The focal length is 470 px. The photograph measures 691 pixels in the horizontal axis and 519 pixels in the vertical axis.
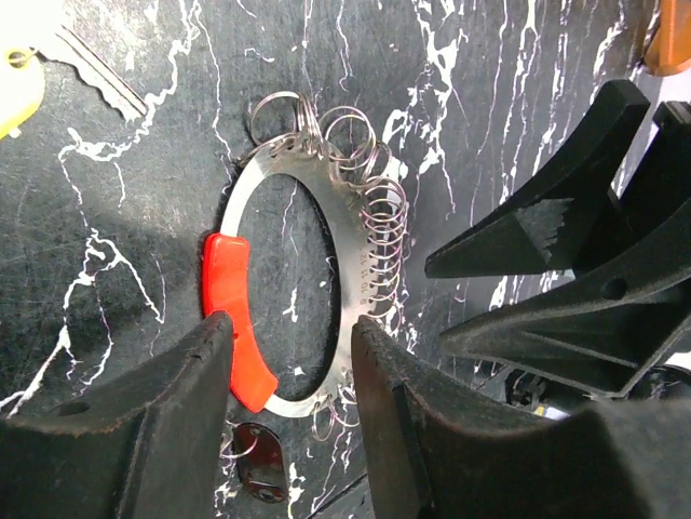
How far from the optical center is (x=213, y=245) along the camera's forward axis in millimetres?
160

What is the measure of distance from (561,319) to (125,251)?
0.573 feet

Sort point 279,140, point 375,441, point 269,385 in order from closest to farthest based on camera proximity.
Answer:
point 375,441, point 279,140, point 269,385

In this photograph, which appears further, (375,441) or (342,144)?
(342,144)

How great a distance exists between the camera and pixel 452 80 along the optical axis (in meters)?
0.257

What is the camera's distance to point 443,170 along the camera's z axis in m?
0.271

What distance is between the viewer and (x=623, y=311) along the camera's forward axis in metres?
0.201

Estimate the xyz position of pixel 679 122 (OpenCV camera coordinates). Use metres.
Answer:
(0.125, -0.051, 0.188)

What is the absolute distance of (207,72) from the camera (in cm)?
14.8

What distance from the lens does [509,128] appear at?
12.63 inches

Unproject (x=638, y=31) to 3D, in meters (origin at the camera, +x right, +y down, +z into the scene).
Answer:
(0.280, -0.218, 0.477)

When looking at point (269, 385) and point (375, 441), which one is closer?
point (375, 441)

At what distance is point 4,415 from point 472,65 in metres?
0.269

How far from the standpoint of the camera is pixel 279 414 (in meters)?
0.215

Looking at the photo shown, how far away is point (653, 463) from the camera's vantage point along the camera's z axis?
32mm

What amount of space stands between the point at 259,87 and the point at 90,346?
10.5cm

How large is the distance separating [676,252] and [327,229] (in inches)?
4.91
